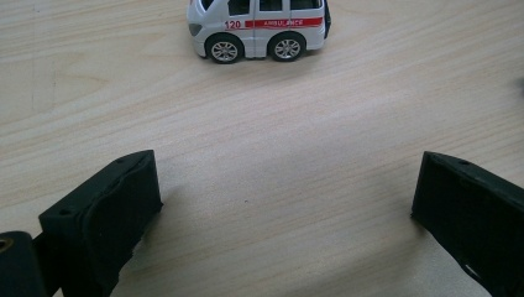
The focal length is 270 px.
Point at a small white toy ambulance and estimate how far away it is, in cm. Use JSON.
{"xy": [239, 27], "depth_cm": 11.1}
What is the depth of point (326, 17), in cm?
12.0
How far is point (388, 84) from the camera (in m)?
0.121
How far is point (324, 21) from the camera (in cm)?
11.3
